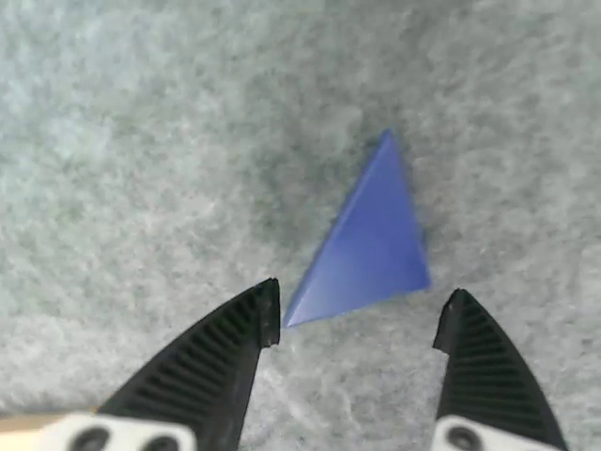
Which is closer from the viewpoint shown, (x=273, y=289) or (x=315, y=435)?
(x=273, y=289)

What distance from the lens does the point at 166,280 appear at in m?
0.14

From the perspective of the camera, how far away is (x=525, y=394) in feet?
0.28

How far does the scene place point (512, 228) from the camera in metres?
0.13

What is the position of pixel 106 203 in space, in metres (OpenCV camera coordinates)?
(-0.063, -0.007, 0.132)

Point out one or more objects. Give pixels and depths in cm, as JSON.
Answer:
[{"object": "dark-blue triangle", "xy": [371, 240], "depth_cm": 12.3}]

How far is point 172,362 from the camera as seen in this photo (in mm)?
91

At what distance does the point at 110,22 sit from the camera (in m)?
0.12

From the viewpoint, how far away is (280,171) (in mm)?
126

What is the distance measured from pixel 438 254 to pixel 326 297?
3.8cm

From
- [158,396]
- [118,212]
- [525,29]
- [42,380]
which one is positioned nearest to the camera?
[158,396]

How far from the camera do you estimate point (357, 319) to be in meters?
0.14

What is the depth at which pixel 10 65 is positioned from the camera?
12.1cm

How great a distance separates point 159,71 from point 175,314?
0.08 m

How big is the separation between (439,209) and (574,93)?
0.05 meters

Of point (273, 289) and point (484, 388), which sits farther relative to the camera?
point (273, 289)

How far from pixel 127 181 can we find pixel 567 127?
0.423ft

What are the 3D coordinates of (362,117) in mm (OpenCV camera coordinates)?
(15, -31, 120)
